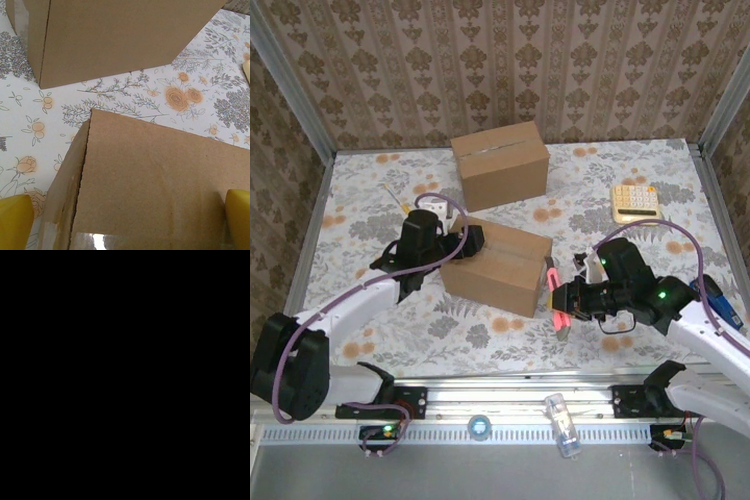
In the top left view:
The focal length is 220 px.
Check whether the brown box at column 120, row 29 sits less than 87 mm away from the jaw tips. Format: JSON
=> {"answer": false}
